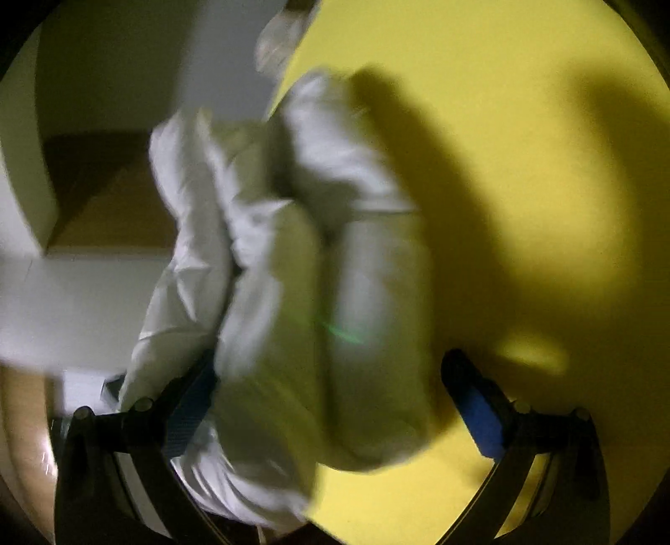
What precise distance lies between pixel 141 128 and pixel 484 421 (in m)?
2.065

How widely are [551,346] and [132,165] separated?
184.8 cm

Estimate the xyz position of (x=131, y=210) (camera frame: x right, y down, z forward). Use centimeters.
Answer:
(-105.5, -35.3, 101.8)

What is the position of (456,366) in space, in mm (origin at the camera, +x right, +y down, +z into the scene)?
(50, 36, 92)

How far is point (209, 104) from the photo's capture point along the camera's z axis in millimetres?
1268

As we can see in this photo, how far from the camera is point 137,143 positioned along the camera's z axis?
1.220 m

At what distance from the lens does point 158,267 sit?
97.6 cm

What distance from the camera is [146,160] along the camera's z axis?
1203 mm

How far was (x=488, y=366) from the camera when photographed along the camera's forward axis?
0.093 meters

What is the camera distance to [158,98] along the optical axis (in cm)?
106.7

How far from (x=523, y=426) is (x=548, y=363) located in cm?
3.2

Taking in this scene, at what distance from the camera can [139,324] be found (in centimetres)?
82.0

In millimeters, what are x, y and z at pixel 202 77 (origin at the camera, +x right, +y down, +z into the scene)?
(-802, -1230, 1080)

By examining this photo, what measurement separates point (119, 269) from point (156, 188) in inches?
21.62

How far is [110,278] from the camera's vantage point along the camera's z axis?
0.825 metres

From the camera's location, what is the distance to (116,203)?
0.983 m
